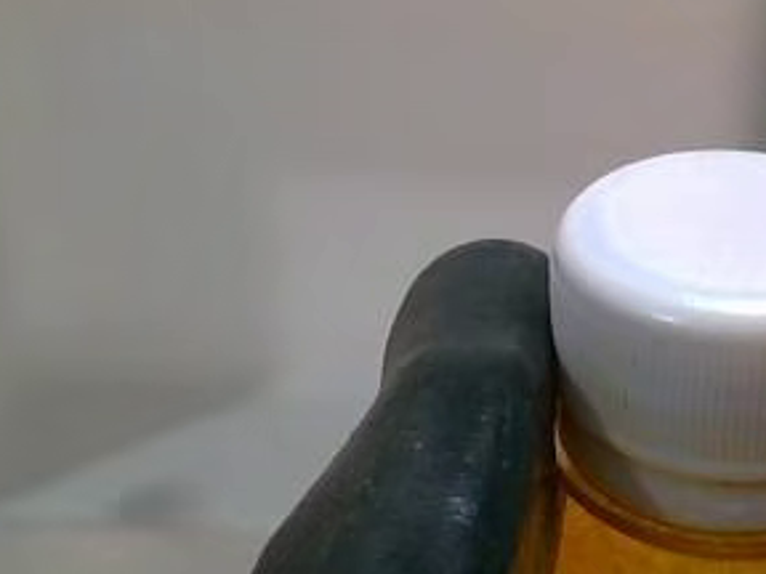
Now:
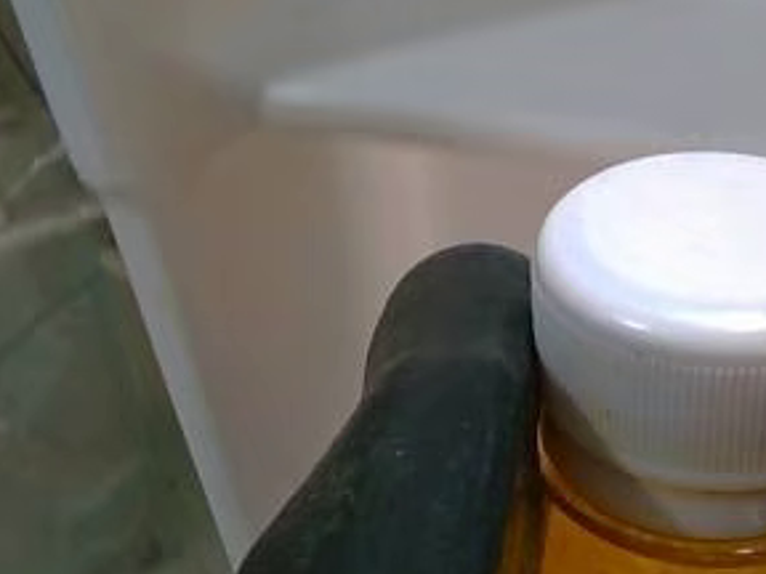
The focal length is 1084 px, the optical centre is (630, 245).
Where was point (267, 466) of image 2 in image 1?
out of view
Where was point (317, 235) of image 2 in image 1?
out of view
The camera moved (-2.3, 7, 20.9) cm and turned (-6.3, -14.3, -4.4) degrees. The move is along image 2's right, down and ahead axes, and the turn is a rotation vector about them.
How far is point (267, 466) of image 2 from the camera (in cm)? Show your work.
Match in image 1: out of view, so can't triangulate
Depth ~ 25.3 cm
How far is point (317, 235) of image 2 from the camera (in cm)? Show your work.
Match in image 1: out of view, so can't triangulate
Depth ~ 23.0 cm
